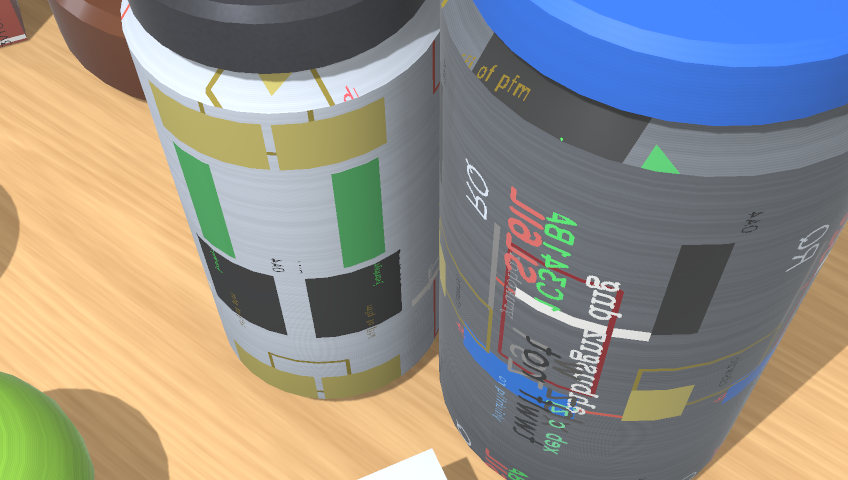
Where along the depth axis is the spot at pixel (66,466), counting from the camera? Use cm. Digits only. Answer: 21.4
Where along the depth axis is the spot at pixel (466,380), counting from the camera? Use cm. Digits only. Answer: 22.8
Where along the depth axis is the spot at pixel (280,115), counting from the camera? Use cm. Digits only. Answer: 17.3
Where along the depth axis is the spot at pixel (19,191), counting from the camera? Use cm. Digits only. Answer: 30.8
Where along the depth axis is the spot at pixel (805,182), counting from the camera? Use cm. Digits only. Answer: 14.4
Where along the depth axis is the spot at pixel (644,410), counting from the camera? Use cm. Digits only. Answer: 20.0
